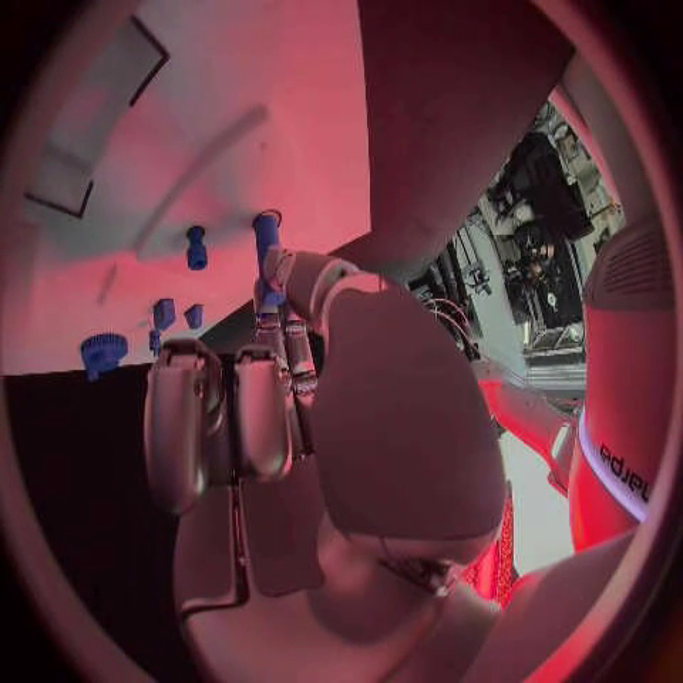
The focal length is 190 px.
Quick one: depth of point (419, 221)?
I'd say 0.236m.
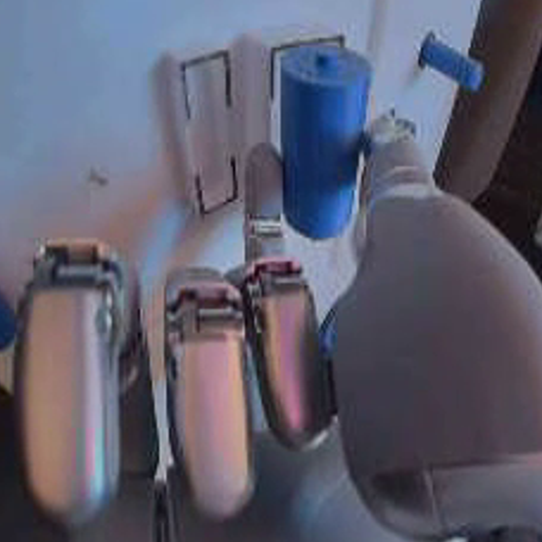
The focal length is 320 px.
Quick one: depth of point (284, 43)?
I'd say 0.111m.
